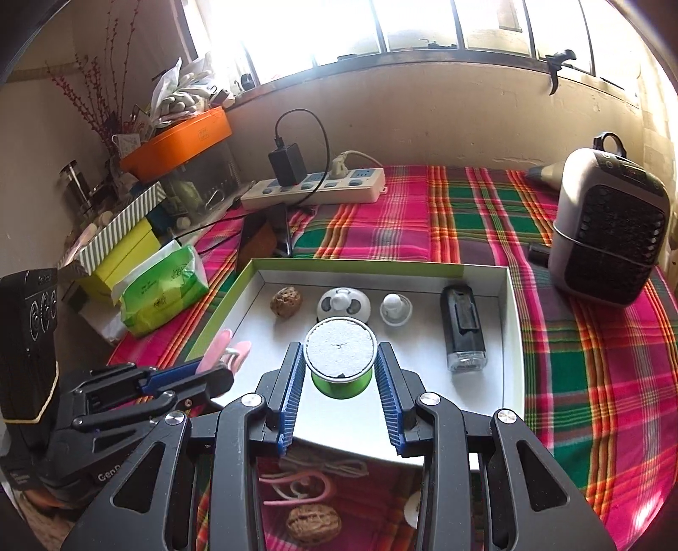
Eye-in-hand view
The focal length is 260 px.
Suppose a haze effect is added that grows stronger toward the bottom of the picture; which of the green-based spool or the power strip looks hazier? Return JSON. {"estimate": "the green-based spool"}
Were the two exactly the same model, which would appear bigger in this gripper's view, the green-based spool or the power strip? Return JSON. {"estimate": "the green-based spool"}
